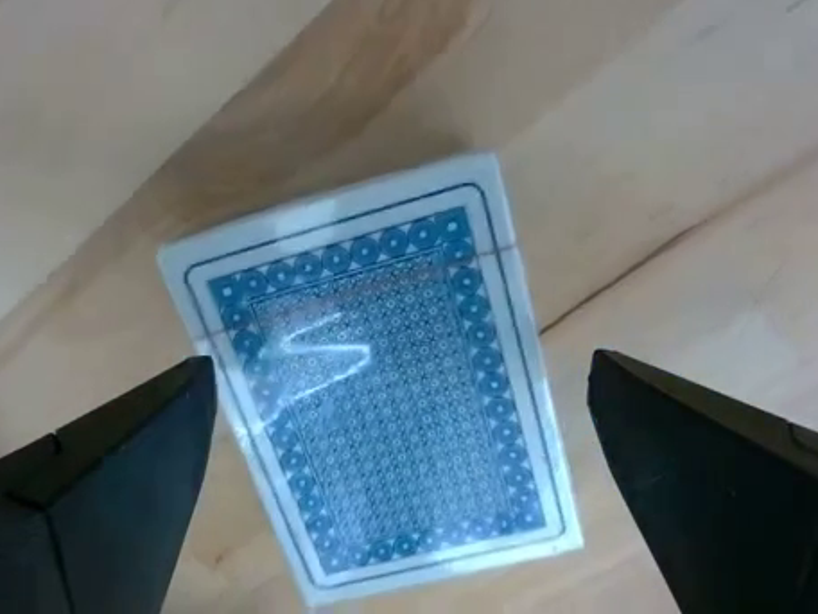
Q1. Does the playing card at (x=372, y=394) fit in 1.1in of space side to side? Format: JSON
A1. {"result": false}

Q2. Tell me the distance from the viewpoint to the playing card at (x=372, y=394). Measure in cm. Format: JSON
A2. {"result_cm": 12.3}

